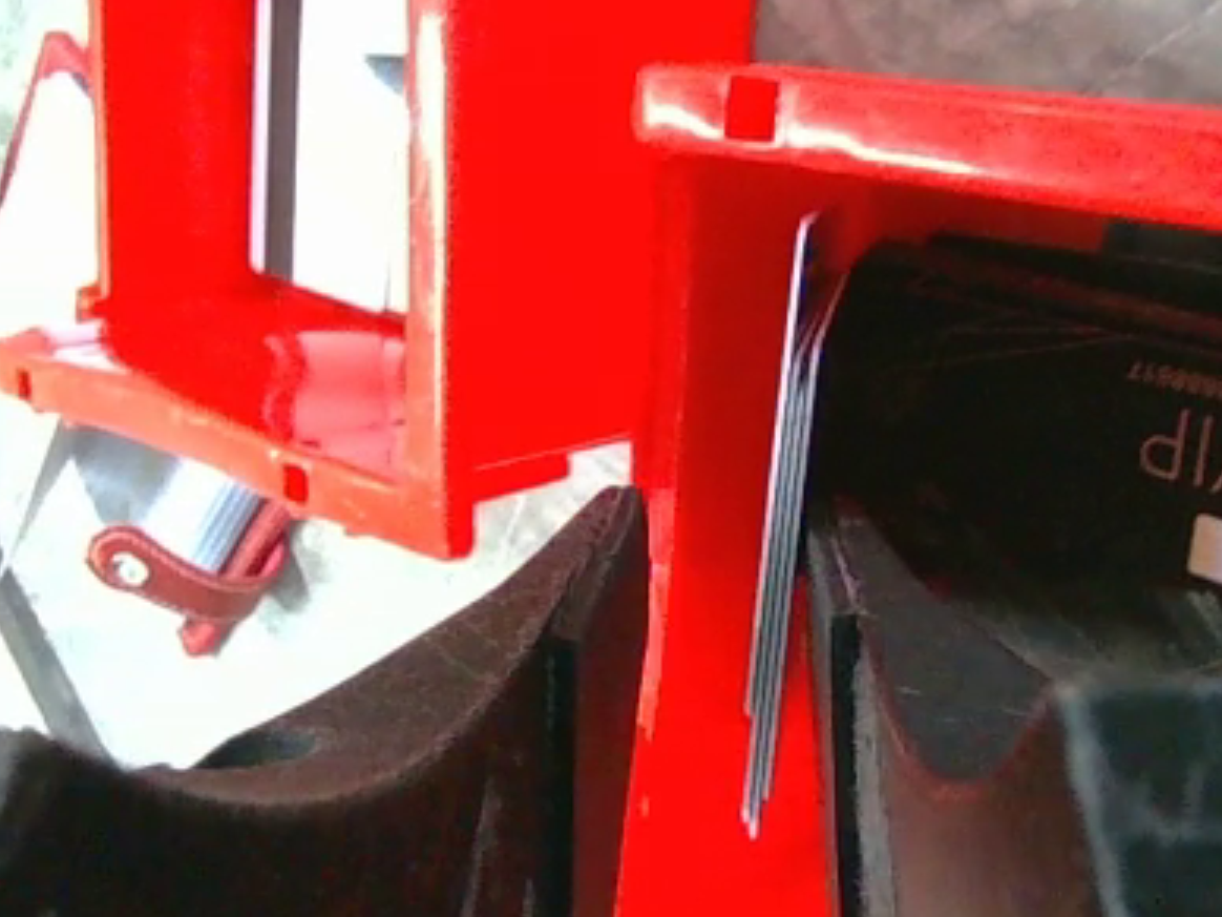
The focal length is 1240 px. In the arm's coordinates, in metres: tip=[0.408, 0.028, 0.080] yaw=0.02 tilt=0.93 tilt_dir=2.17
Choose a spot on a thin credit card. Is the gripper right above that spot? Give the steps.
Thin credit card: at (1151, 455)
Going straight down, the gripper lands at: (894, 456)
Offset right in the picture ≈ 0.037 m
Offset up in the picture ≈ 0.005 m
Picture right, in the arm's axes = (cos(yaw), sin(yaw)) = (cos(0.02), sin(0.02)) = (1.000, 0.020)
Picture up, in the arm's axes = (-sin(yaw), cos(yaw)) = (-0.020, 1.000)
Move = offset right × picture right + offset up × picture up = 0.037 × (1.000, 0.020) + 0.005 × (-0.020, 1.000) = (0.037, 0.006) m
Target = tip + move = (0.408, 0.028) + (0.037, 0.006) = (0.445, 0.034) m
Distance to move = √(0.037² + 0.006²) = 0.037 m
Lined up (within 0.02 m)? 0.037 ≥ 0.02, so no
